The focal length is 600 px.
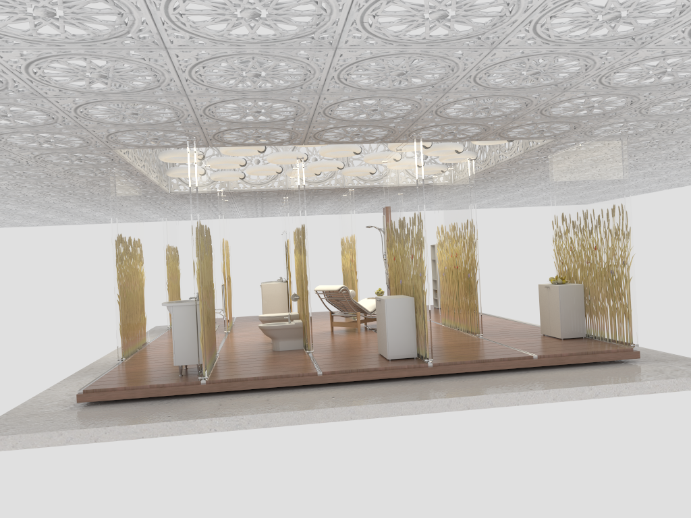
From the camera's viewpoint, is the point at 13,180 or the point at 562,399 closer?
the point at 562,399

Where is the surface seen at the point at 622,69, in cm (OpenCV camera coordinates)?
(248, -170, 536)

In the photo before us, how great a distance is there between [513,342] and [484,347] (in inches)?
18.8

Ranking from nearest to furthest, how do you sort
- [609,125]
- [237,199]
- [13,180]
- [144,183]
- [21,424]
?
[21,424], [609,125], [13,180], [144,183], [237,199]

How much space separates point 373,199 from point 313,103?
9973 millimetres

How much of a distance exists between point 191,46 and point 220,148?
509cm

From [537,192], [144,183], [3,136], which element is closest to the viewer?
[3,136]

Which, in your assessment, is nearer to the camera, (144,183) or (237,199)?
(144,183)

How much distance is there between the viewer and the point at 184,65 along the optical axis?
4.67 meters

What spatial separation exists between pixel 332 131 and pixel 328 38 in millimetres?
3069

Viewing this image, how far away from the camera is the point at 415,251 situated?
22.9ft

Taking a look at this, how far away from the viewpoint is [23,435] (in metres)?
5.22

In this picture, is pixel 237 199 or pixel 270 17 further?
pixel 237 199

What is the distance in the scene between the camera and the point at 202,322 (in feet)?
21.5

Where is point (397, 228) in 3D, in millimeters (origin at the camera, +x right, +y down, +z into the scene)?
(676, -393, 7840)

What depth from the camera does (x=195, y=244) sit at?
21.4 feet

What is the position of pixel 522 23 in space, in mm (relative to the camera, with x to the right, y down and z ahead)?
(1232, -1641, 4163)

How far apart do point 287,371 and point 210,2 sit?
4.15m

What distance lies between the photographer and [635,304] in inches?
279

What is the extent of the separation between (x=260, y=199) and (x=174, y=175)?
3144mm

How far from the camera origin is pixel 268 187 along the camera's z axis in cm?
1284

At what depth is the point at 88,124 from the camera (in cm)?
637

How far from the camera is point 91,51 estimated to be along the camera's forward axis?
4.31m
